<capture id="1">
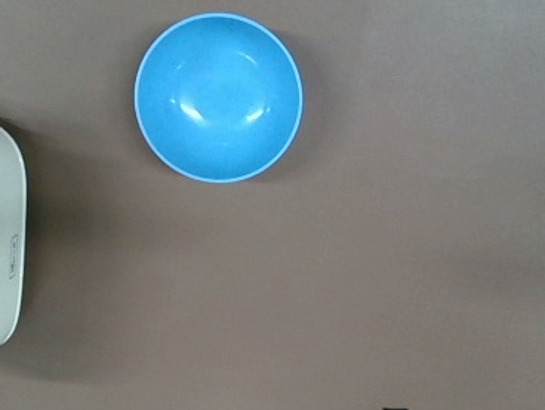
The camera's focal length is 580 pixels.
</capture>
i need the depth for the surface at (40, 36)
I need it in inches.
The camera is separated from the surface at (40, 36) by 19.4 inches.
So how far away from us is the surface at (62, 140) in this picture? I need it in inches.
From where the picture was taken, the surface at (62, 140) is about 20.4 inches away.
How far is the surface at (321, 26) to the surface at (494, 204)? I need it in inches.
The actual distance between the surface at (321, 26) and the surface at (494, 204) is close to 9.1 inches.
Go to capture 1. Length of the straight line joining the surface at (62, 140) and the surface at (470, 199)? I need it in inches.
Taking depth into account, the surface at (62, 140) and the surface at (470, 199) are 15.0 inches apart.
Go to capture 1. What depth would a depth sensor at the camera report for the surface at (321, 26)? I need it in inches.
The surface at (321, 26) is at a depth of 19.6 inches.
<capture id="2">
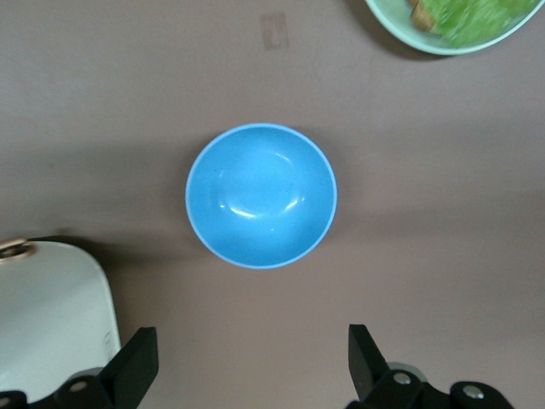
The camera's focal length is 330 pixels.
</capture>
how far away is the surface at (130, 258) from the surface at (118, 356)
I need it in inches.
The 3D distance between the surface at (118, 356) and the surface at (130, 258) comes to 10.2 inches.
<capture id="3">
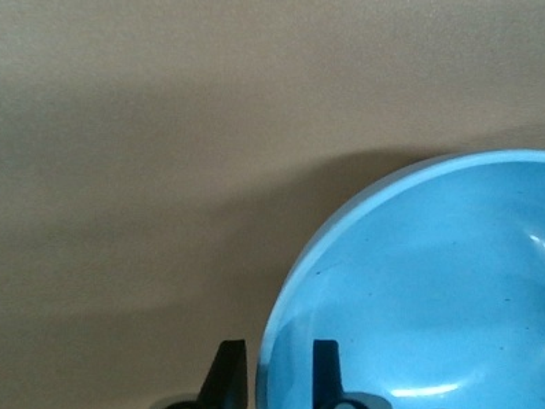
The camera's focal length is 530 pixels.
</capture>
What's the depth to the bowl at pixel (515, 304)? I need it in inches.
Measured from the camera, the bowl at pixel (515, 304) is 7.4 inches away.
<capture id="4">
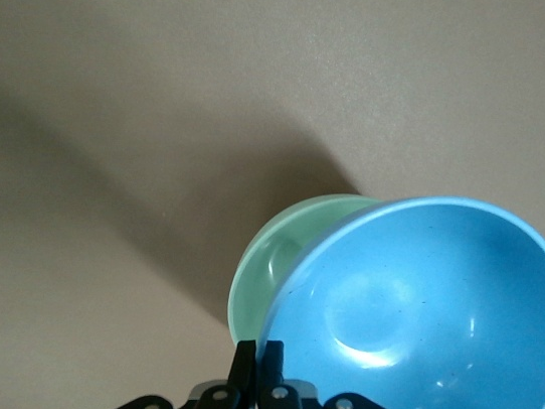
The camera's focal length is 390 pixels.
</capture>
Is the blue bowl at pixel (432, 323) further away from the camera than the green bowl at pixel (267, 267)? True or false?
False
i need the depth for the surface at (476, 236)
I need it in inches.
The distance between the lens and the surface at (476, 236) is 6.3 inches.
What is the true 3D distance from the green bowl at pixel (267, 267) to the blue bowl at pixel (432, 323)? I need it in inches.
The real-world distance between the green bowl at pixel (267, 267) and the blue bowl at pixel (432, 323) is approximately 4.4 inches.
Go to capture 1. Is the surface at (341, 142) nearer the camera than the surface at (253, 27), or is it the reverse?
Out of the surface at (341, 142) and the surface at (253, 27), closest to the camera is the surface at (253, 27).
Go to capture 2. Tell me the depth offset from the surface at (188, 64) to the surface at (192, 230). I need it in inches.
Subtracting the depth of the surface at (188, 64) from that of the surface at (192, 230) gives 1.9 inches.
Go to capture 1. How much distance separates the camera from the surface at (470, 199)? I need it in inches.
In camera coordinates, the surface at (470, 199) has a depth of 21.4 inches.
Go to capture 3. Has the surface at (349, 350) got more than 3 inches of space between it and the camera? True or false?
True
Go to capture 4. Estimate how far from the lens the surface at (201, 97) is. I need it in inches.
Seen from the camera, the surface at (201, 97) lies at a depth of 9.2 inches.
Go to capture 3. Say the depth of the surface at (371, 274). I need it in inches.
From where the picture was taken, the surface at (371, 274) is about 7.4 inches away.
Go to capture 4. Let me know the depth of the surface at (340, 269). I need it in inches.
The surface at (340, 269) lies at roughly 7.1 inches from the camera.
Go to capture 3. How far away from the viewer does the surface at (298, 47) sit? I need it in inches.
The surface at (298, 47) sits 6.8 inches from the camera.
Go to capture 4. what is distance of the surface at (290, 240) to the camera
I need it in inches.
The estimated depth of the surface at (290, 240) from the camera is 10.2 inches.
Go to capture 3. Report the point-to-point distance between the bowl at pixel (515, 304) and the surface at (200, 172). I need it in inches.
Between the bowl at pixel (515, 304) and the surface at (200, 172), the distance is 4.8 inches.
